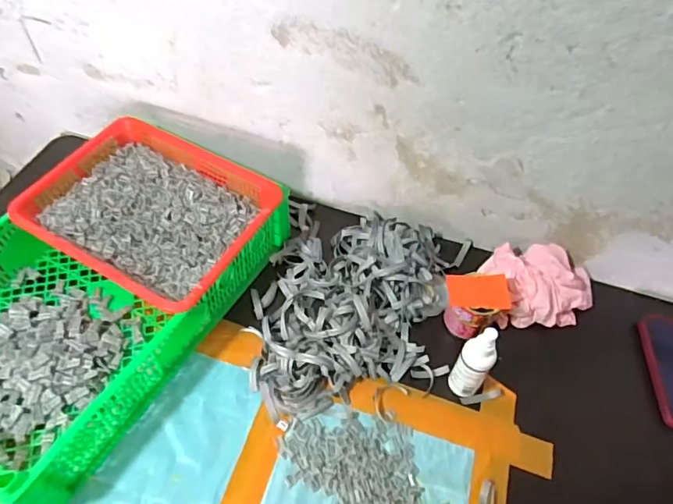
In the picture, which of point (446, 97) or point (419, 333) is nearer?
point (446, 97)

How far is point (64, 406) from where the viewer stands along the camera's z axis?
1.913 ft

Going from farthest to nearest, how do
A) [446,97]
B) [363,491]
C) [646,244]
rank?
[646,244], [446,97], [363,491]

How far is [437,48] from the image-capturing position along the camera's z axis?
0.572 m

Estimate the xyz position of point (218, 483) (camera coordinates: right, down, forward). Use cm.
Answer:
(-13.3, 25.9, 56.0)

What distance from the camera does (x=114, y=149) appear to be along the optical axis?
753 mm

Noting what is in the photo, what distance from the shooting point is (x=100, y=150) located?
747 millimetres

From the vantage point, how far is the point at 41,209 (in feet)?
2.228

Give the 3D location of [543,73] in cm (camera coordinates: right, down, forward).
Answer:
(22.9, -19.7, 55.2)

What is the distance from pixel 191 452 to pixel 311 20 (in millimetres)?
525

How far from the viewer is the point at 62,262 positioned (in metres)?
0.713

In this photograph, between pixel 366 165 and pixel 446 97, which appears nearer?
pixel 446 97

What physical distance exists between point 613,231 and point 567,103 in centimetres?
22.0

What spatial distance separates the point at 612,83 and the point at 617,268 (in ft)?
1.026

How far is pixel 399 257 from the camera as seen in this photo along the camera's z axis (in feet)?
2.301

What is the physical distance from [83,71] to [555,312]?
78.8 cm

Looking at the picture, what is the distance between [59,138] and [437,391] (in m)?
0.789

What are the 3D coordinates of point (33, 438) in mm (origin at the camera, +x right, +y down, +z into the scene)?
(-342, 211, 563)

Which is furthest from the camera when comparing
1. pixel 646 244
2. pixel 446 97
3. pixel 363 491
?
pixel 646 244

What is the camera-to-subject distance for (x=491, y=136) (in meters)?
0.632

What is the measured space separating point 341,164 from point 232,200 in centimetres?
17.0

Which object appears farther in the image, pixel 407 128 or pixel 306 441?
pixel 407 128

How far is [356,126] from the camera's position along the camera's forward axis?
691mm
